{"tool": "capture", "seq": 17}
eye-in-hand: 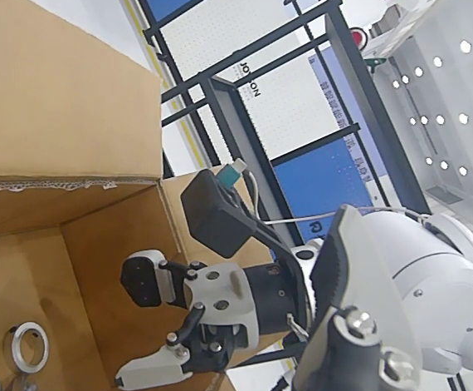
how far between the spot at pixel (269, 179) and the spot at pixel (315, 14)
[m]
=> 0.52
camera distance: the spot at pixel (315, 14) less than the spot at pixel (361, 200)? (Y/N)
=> Y
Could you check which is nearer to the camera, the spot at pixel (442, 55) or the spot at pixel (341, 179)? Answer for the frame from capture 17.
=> spot at pixel (341, 179)
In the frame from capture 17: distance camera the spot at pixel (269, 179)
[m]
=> 1.33
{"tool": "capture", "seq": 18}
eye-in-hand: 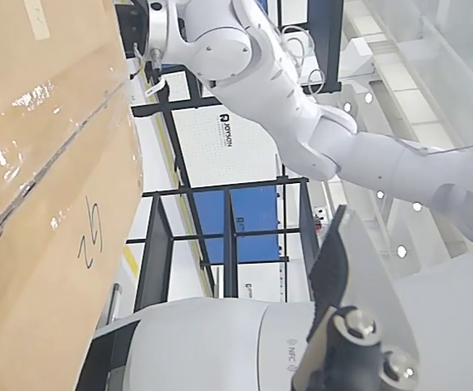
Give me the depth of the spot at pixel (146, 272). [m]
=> 1.59
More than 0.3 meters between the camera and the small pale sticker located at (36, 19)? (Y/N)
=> N
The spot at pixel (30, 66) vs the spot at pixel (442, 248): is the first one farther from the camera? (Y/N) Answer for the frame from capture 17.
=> N
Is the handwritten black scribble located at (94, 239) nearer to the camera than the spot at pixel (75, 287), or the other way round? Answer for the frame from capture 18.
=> spot at pixel (75, 287)
